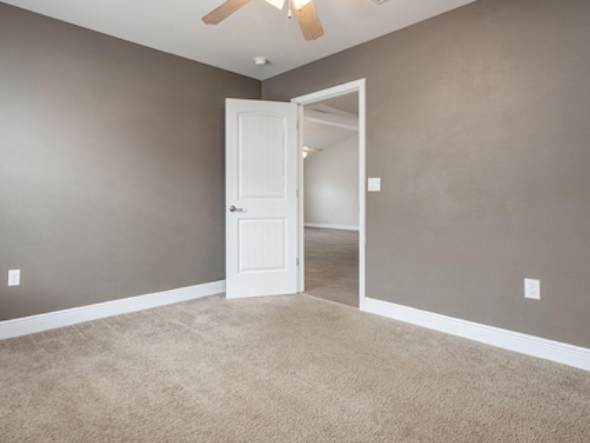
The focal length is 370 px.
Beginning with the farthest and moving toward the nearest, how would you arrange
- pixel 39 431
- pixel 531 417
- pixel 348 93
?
pixel 348 93 > pixel 531 417 > pixel 39 431

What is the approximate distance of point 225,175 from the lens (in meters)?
3.84

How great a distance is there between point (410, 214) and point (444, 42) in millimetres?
1339

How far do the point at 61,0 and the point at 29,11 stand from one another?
357 mm

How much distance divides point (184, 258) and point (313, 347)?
1646 millimetres

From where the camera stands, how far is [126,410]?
176 cm

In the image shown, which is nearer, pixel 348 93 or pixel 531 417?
pixel 531 417

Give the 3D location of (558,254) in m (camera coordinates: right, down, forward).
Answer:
(1.61, 0.19, 2.54)

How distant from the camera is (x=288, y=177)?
3.93 metres

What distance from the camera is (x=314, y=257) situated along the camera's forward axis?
6455 mm

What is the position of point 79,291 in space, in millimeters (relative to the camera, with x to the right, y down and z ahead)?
(-1756, 567, 2865)

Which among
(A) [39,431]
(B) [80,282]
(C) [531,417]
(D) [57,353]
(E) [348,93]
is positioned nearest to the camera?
(A) [39,431]

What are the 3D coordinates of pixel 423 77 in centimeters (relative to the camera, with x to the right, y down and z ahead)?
(99, -114, 304)

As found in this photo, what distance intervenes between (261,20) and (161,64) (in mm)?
1125

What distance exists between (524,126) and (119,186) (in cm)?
307

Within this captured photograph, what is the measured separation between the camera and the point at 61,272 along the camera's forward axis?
2759 mm

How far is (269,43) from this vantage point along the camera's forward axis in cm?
323

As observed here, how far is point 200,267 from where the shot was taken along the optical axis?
3.77 metres

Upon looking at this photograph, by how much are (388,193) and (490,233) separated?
83cm

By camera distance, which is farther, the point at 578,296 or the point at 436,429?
the point at 578,296

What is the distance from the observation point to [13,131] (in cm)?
244

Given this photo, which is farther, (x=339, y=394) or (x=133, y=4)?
(x=133, y=4)

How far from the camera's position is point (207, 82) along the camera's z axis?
371 cm
